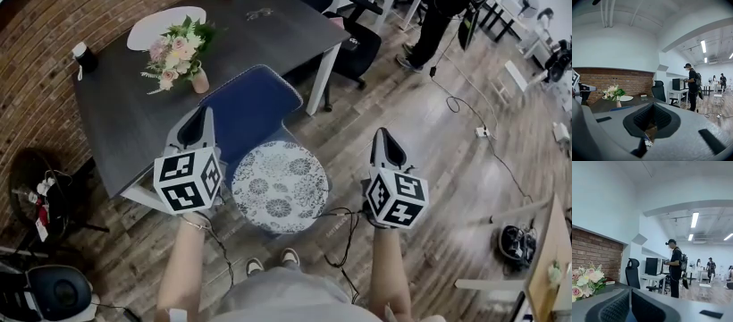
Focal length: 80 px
Operator: Please tell me the depth of the point at (603, 181) as seen from the camera. [centimeters] Roughly is fine. Number only.
Robot: 92
Operator: Please tell me the depth of the point at (604, 230) as seen from the camera. [centimeters] Roughly is fine. Number only.
Robot: 93
Operator: Please tell me the depth of the point at (645, 265) as seen from the camera. [centimeters] Roughly is fine. Number only.
Robot: 216
Operator: Please tell me the depth of the point at (604, 242) as seen from the camera. [centimeters] Roughly is fine. Number only.
Robot: 105
Operator: Please tell me the depth of the point at (605, 250) as seen from the camera. [centimeters] Roughly is fine. Number only.
Robot: 106
Operator: Please tell me the depth of the point at (611, 274) as seen from the camera. [centimeters] Roughly is fine. Number only.
Robot: 113
Operator: The point at (615, 195) closer than 75 cm to the lens? Yes or no?
Robot: No.
